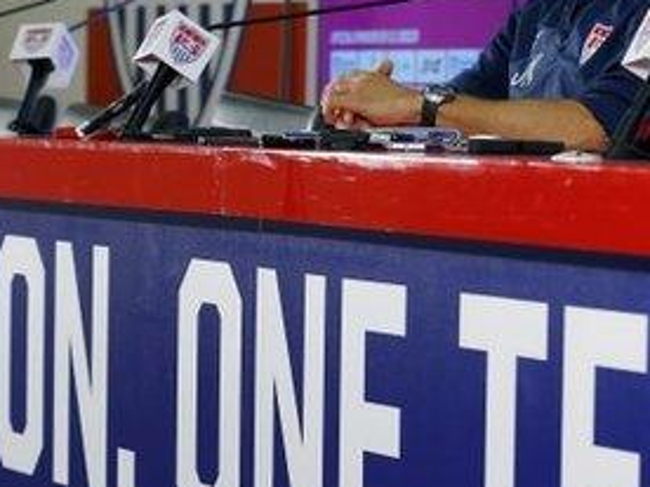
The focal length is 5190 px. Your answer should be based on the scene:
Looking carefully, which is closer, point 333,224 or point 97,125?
point 333,224

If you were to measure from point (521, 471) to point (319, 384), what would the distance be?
60 centimetres

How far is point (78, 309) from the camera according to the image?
6.31m

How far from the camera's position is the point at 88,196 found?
627 cm

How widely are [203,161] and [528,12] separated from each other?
1614 millimetres

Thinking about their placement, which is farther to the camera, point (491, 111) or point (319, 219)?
point (491, 111)

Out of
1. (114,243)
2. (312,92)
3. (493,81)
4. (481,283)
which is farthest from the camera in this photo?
(312,92)

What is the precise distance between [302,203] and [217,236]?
363 mm

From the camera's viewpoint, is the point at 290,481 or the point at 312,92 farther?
the point at 312,92

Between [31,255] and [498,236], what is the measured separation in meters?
1.77

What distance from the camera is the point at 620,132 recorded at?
203 inches

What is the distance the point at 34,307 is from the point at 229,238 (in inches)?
32.9

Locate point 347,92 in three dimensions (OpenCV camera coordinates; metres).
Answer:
(0.03, -0.20, 6.84)

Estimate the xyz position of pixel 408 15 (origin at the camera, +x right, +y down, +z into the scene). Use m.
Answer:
(0.22, -0.59, 13.50)

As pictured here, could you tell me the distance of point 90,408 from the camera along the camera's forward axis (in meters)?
6.26

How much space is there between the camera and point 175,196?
5.90 m

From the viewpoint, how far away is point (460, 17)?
13056 mm

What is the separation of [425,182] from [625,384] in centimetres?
57

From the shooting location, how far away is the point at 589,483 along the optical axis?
462cm

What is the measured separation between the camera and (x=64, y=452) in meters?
6.37

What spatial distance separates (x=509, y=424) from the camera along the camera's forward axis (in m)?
4.83

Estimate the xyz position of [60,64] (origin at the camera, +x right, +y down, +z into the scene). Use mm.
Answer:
(-379, -256, 7436)

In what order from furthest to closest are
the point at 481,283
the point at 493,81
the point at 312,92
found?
the point at 312,92 → the point at 493,81 → the point at 481,283
